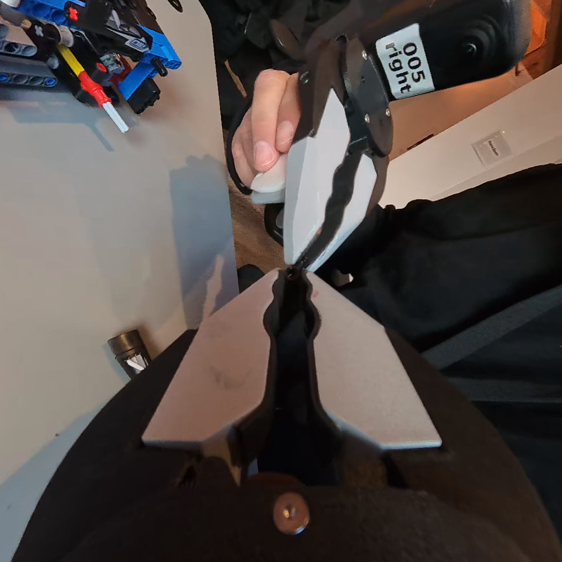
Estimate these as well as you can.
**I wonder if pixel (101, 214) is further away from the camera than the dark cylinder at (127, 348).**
yes

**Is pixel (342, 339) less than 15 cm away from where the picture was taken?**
yes

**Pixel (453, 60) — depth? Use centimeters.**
18.2 cm

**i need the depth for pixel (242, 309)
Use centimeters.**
10.5 cm

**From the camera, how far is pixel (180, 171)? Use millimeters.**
241 mm

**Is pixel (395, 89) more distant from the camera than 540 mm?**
no

